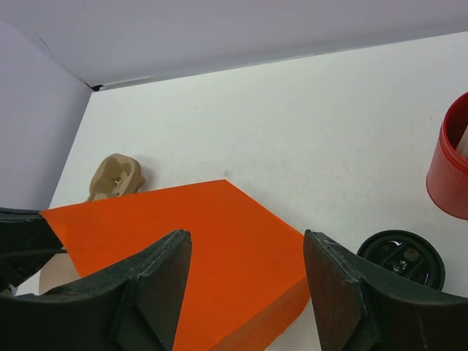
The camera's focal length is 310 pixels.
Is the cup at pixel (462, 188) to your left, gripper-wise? No
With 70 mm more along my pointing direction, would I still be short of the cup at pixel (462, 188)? Yes
